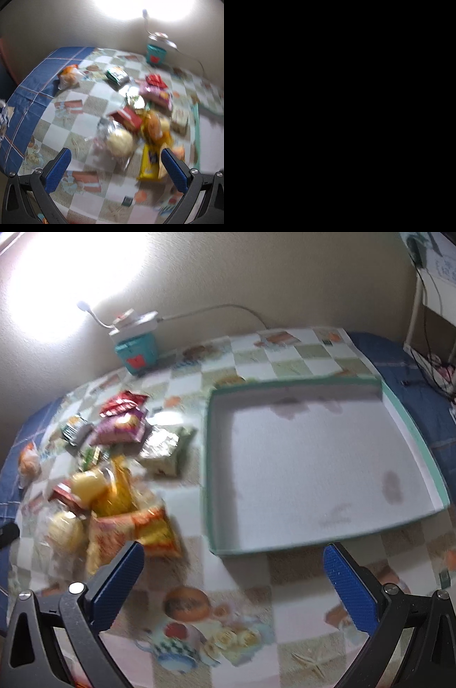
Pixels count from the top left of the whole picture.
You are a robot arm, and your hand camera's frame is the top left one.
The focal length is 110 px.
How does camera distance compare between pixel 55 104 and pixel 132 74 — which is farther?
pixel 132 74

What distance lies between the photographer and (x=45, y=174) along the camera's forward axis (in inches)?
2.36

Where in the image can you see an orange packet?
(69, 76)

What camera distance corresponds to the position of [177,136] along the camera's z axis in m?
0.252

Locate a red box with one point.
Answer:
(130, 117)

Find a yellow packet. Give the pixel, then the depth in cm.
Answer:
(150,163), 20.1 cm

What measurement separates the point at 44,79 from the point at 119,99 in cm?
33.4

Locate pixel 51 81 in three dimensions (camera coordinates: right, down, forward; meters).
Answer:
(-0.240, -0.123, 0.360)

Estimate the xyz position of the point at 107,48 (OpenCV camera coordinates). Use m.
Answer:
(-0.026, -0.334, 0.489)

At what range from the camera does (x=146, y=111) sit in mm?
276

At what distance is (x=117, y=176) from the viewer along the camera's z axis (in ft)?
0.663

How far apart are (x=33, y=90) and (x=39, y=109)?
129 mm

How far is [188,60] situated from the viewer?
38.5cm

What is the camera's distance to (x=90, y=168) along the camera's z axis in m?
0.210

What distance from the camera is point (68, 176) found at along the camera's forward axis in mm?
195

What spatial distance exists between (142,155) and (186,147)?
0.143 metres

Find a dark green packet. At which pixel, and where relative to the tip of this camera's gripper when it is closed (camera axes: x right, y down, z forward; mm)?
(117, 76), offset (15, -156, 202)

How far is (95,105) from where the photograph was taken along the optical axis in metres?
0.300

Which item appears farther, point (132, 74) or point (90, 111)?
point (132, 74)

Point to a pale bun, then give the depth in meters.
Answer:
(119, 143), 0.206 meters

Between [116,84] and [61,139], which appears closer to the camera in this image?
[61,139]

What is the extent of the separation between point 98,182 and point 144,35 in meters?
0.575
